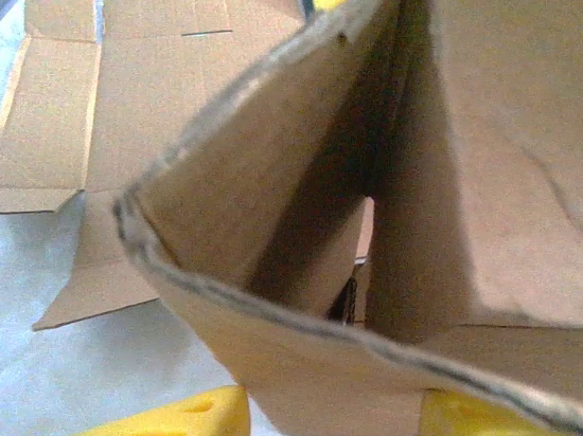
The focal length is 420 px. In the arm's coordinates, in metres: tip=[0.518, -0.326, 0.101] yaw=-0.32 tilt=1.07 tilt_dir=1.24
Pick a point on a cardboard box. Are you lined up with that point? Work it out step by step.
Cardboard box: pixel (92, 105)
Spot straight below the gripper: (335, 409)
Offset right in the picture ≈ -0.156 m
Offset up in the picture ≈ 0.206 m
Picture right, in the arm's axes = (cos(yaw), sin(yaw)) = (cos(-0.32), sin(-0.32)) = (0.949, -0.315)
Picture up, in the arm's axes = (-sin(yaw), cos(yaw)) = (0.315, 0.949)
Move = offset right × picture right + offset up × picture up = -0.156 × (0.949, -0.315) + 0.206 × (0.315, 0.949) = (-0.083, 0.245) m
New position = tip + move = (0.518, -0.326) + (-0.083, 0.245) = (0.435, -0.081) m
Length of the move = √((-0.083)² + 0.245²) = 0.259 m
Lined up (within 0.02 m)? 0.259 ≥ 0.02, so no
